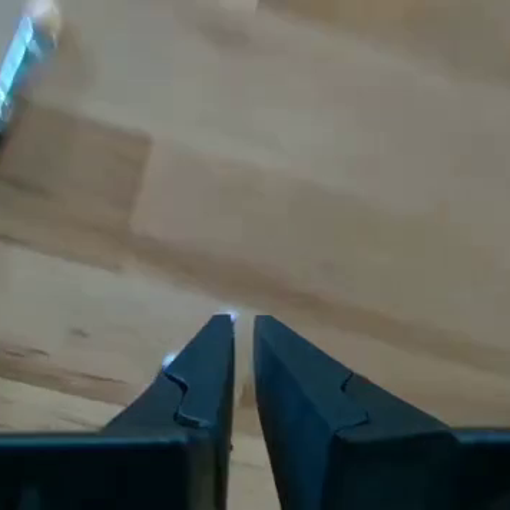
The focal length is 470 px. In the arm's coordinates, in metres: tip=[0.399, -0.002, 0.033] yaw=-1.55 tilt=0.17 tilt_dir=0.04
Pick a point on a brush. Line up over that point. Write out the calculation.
Brush: pixel (32, 49)
Where the gripper would land: (238, 287)
Error right in the picture ≈ -0.062 m
Error up in the picture ≈ 0.071 m
Picture right, in the arm's axes = (cos(yaw), sin(yaw)) = (cos(-1.55), sin(-1.55)) = (0.021, -1.000)
Picture up, in the arm's axes = (-sin(yaw), cos(yaw)) = (1.000, 0.021)
Move = error right × picture right + error up × picture up = -0.062 × (0.021, -1.000) + 0.071 × (1.000, 0.021) = (0.070, 0.063) m
Target = tip + move = (0.399, -0.002) + (0.070, 0.063) = (0.469, 0.061) m
Length of the move = √(0.070² + 0.063²) = 0.094 m
Lined up to begin with (within 0.02 m)? 0.094 ≥ 0.02, so no
